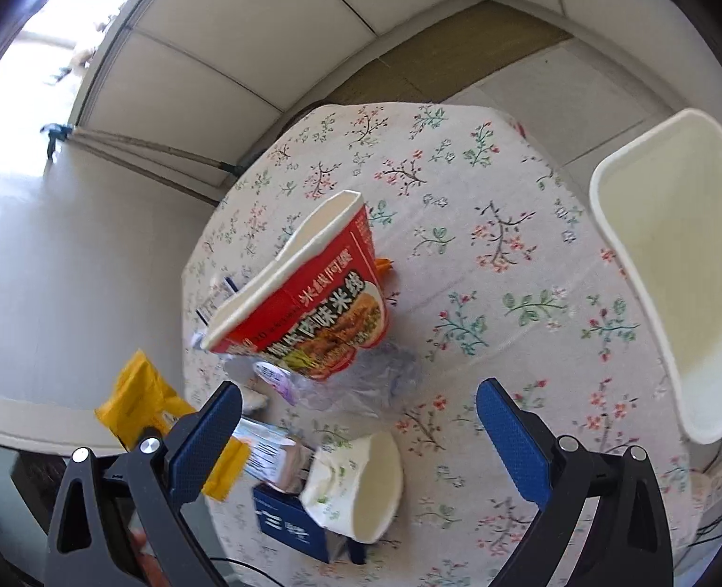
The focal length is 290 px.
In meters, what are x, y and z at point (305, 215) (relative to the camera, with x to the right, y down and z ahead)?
(-0.063, -0.089, 0.317)

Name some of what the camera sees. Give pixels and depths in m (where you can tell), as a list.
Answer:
- white bin (670, 284)
- blue box (289, 524): 0.199 m
- paper cup (360, 486): 0.163 m
- red noodle cup (313, 298): 0.155 m

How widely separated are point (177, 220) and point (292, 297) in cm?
84.4

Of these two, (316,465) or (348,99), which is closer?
(316,465)

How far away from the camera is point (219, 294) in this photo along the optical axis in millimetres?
325

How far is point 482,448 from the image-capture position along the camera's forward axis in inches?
6.57

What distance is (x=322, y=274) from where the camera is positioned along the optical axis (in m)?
0.15

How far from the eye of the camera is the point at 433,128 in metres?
0.25

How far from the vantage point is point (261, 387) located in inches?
12.36

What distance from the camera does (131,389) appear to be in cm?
16.8

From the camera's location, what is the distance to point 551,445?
63 mm

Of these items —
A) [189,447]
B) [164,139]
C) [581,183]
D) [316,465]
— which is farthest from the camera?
[164,139]

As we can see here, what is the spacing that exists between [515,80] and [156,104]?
38.69 inches

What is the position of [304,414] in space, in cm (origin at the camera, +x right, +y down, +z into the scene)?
(-5.6, 11.9, 26.6)

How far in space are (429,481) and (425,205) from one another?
0.22 metres

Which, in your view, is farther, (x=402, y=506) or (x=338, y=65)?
(x=338, y=65)

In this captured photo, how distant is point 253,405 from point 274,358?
0.15 m

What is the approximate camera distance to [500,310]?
18.2 centimetres
